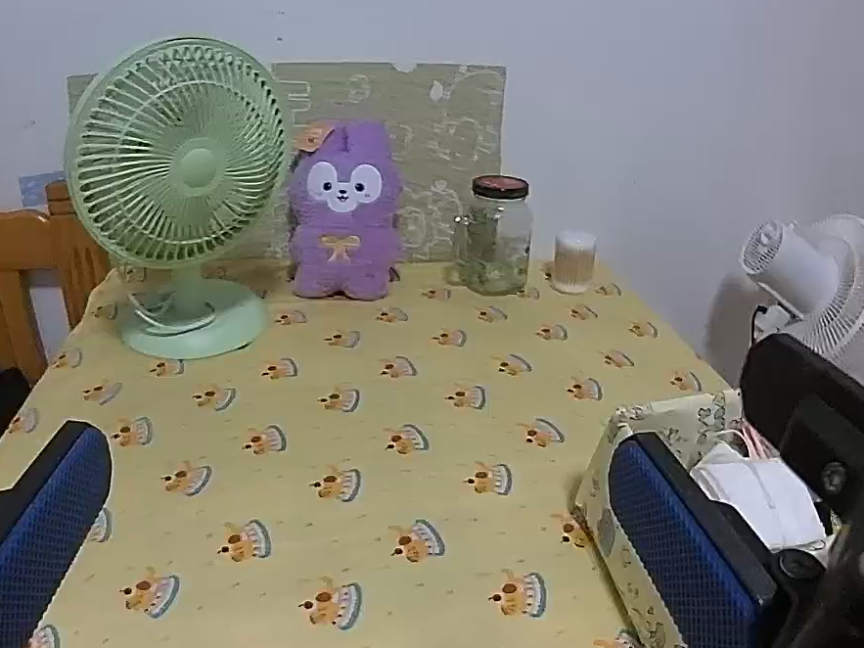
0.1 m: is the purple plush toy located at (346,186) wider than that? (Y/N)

Y

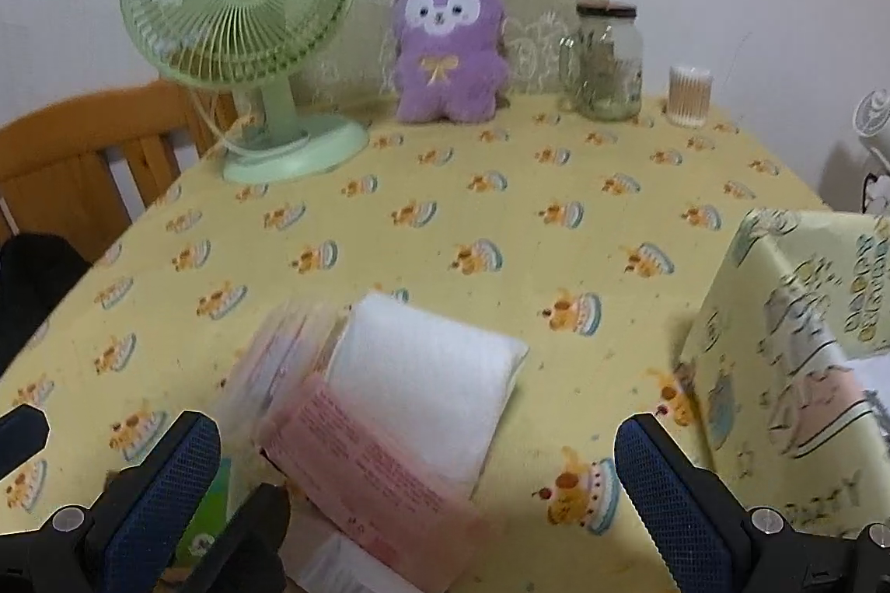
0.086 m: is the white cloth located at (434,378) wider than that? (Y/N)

N

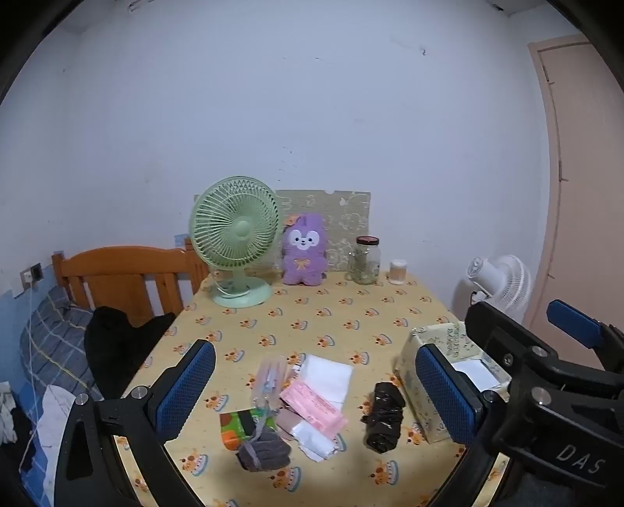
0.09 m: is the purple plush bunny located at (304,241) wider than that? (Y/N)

Y

